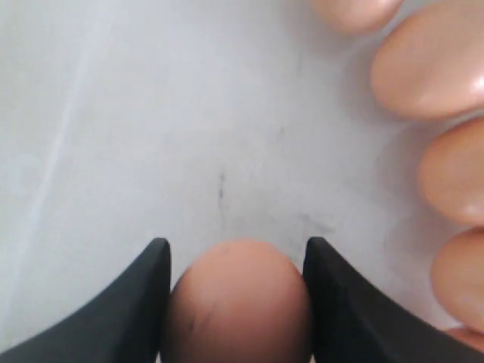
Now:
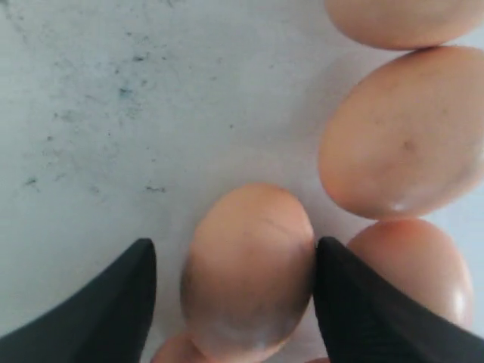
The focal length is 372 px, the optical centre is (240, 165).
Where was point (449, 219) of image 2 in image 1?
out of view
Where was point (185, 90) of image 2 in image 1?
hidden
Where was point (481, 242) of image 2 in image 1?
out of view
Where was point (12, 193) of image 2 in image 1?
hidden
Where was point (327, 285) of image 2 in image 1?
on the gripper
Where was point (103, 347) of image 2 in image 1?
on the gripper
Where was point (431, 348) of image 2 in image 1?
on the gripper
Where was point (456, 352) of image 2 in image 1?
on the gripper
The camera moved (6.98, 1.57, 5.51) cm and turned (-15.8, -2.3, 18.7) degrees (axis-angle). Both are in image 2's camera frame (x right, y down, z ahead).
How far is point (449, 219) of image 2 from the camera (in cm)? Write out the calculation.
Match in image 1: out of view, so can't triangulate
Depth ≈ 15.0 cm
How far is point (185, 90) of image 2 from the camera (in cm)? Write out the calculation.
Match in image 1: hidden, so can't triangulate
Depth ≈ 13.0 cm
